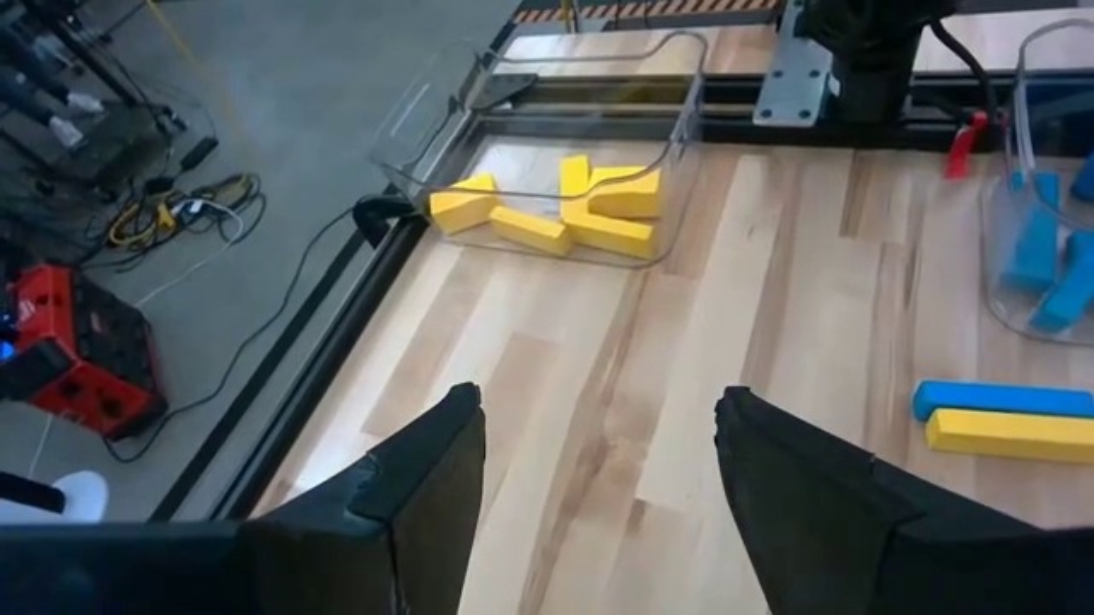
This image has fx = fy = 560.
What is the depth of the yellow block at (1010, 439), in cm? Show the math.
Real span ≈ 2.4 cm
Opposite edges: (1009, 456), (1012, 413)
Apparent span = √((1012 - 1009)² + (456 - 413)²) = 43 px
Distance = focal length × real span / apparent span = 560 × 2.4 / 43 = 31.3 cm
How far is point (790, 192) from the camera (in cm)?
44.5
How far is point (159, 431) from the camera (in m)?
1.695
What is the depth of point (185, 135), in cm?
285.5
